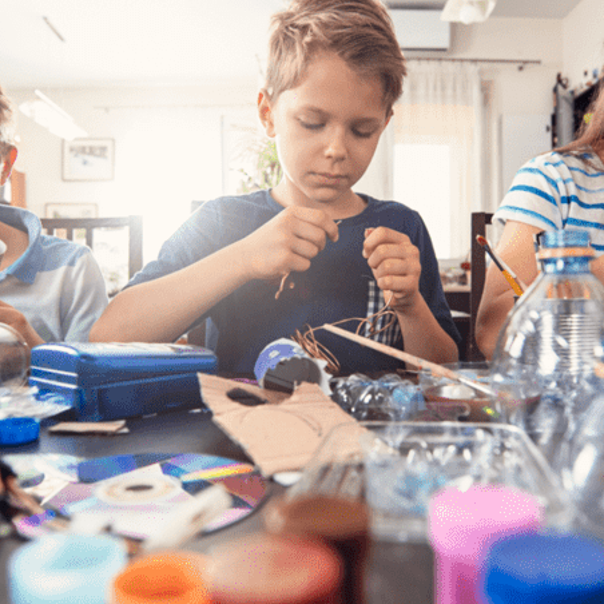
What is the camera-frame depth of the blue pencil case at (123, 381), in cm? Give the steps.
Edges: (30, 370), (216, 370)
Physical size across the view ~ 18.8 cm
Apparent size = 216 - 30 = 186 px
Focal length ~ 600 px
Distance = focal length * physical size / apparent size = 600 * 18.8 / 186 = 60.6 cm
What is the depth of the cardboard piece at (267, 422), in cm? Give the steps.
Edges: (211, 418), (354, 419)
Physical size across the view ~ 12.2 cm
Apparent size = sqrt((354 - 211)**2 + (419 - 418)**2) = 143 px
Distance = focal length * physical size / apparent size = 600 * 12.2 / 143 = 51.2 cm
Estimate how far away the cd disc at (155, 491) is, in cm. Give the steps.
Edges: (45, 504), (266, 485)
Physical size across the view ~ 14.1 cm
Apparent size = sqrt((266 - 45)**2 + (504 - 485)**2) = 222 px
Distance = focal length * physical size / apparent size = 600 * 14.1 / 222 = 38.1 cm
